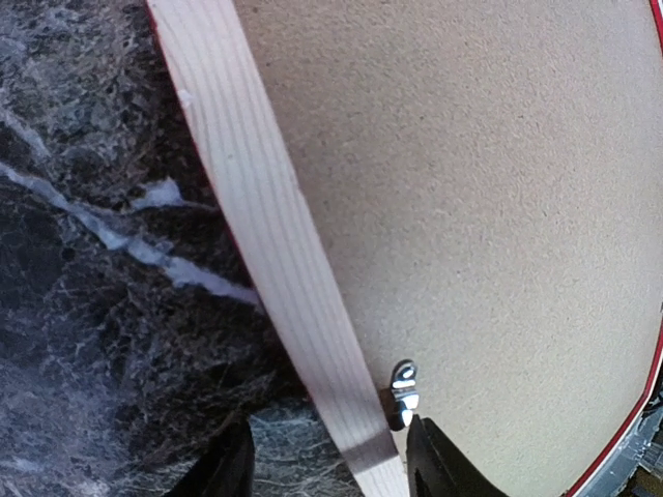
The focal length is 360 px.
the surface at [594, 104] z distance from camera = 0.117 m
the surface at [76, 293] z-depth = 0.071 m
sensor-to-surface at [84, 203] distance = 0.068 m
